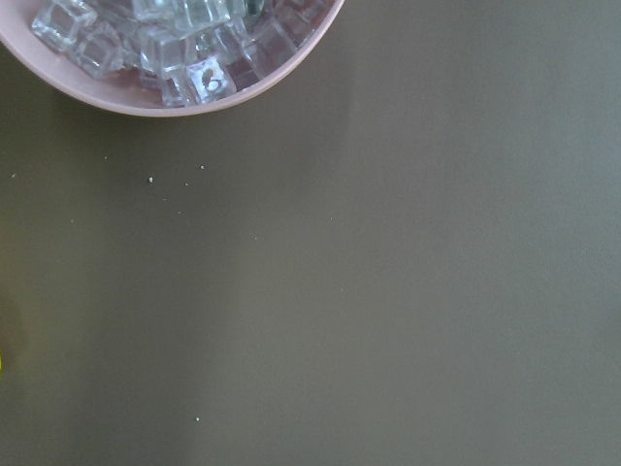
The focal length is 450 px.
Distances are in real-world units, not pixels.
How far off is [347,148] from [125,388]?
236 millimetres

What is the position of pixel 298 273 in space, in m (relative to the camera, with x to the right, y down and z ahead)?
(-0.009, 0.029, 0.315)

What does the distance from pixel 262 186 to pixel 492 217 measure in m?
0.159

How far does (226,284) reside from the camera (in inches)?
12.50

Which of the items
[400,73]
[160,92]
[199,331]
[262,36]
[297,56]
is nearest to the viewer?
[297,56]

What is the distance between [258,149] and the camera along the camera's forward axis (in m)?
0.308

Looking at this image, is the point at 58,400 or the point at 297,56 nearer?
the point at 297,56

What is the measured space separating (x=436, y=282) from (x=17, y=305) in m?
0.300

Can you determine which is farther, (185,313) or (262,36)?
(185,313)

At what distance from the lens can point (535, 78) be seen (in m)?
0.298

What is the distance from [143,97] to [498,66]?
227 millimetres

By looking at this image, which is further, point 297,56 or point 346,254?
point 346,254

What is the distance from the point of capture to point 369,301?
31.5 cm

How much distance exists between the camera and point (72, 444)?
332 mm

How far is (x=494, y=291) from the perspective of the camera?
1.022 feet

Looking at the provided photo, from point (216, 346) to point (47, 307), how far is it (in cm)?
12.6

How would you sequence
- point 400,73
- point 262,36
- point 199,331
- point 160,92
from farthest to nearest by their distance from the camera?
point 199,331 → point 400,73 → point 160,92 → point 262,36

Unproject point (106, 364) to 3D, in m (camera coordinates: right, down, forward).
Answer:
(-0.149, 0.097, 0.325)

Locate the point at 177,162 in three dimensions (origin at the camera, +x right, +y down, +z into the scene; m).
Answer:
(-0.093, -0.048, 0.311)

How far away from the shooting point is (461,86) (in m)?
0.300

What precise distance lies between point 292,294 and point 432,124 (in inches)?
5.94

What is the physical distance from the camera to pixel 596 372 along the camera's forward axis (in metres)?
0.314

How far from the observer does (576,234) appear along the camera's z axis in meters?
0.306
